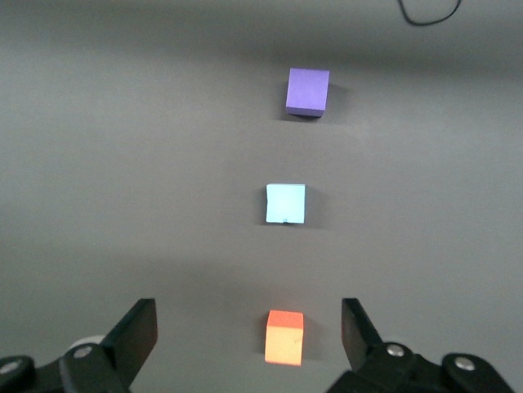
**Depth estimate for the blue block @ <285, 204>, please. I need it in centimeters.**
I'd say 54.1 cm.

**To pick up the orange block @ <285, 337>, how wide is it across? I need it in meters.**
About 0.063 m.

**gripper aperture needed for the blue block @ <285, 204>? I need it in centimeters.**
6.8 cm wide.

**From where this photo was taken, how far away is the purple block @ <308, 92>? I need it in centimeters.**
I'd say 49.3 cm.

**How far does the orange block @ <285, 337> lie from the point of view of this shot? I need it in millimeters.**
It's 519 mm away.

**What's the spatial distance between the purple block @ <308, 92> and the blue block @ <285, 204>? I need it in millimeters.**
Just about 185 mm.

